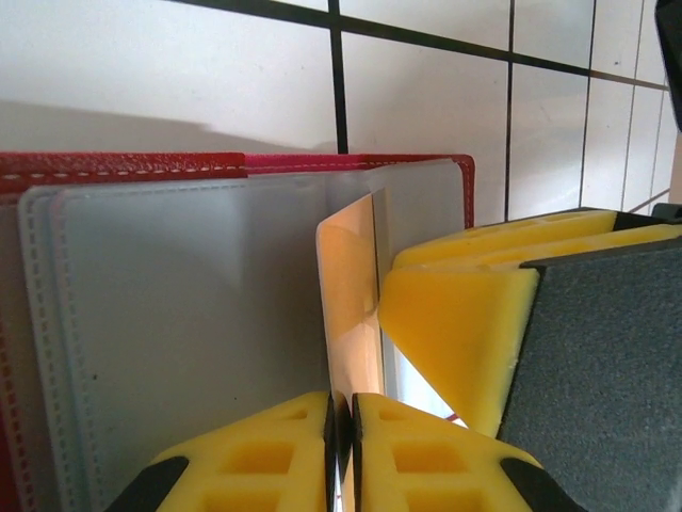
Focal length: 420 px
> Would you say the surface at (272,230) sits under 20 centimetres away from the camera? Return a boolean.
True
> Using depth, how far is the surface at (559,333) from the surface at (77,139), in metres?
0.091 metres.
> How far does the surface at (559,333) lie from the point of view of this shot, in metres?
0.074 metres.
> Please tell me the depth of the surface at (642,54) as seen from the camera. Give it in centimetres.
30.6 centimetres.
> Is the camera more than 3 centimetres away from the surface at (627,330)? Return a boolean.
True
